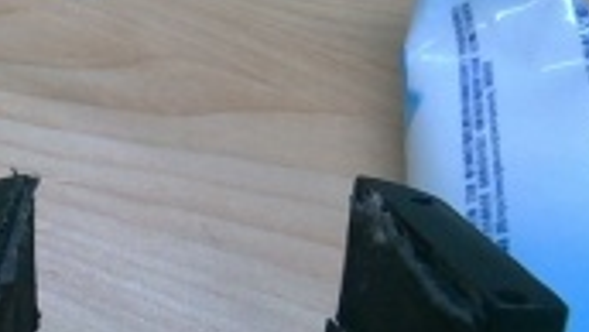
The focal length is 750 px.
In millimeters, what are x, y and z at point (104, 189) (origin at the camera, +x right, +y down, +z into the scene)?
(-49, 6, 186)

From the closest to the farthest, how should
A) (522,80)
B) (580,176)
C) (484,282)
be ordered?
1. (484,282)
2. (580,176)
3. (522,80)

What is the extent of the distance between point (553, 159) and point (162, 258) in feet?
0.279

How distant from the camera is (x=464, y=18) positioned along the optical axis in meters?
0.195

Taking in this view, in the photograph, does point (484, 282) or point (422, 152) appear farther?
point (422, 152)

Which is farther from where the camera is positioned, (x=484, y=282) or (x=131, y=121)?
(x=131, y=121)

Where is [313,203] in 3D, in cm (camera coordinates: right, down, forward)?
(0.4, 1.0, 19.1)

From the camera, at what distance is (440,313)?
0.269 ft

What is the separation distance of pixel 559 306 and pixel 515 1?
12.7 cm

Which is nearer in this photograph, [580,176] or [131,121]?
[580,176]

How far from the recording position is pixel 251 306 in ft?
0.557

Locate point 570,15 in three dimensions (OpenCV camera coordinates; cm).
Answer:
(5.9, -3.3, 18.5)

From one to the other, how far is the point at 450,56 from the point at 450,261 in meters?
0.116

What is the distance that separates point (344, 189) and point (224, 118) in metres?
0.039

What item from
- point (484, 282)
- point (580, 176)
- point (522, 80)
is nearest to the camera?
point (484, 282)

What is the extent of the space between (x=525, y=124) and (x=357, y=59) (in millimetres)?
68

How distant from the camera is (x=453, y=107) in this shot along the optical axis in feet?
0.586

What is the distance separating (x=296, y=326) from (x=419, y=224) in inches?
3.24

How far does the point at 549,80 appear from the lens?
0.581 feet

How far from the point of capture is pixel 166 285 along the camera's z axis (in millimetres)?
170

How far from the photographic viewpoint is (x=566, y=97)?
17.1cm

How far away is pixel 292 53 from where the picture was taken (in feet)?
0.744

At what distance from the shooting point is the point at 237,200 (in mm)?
189
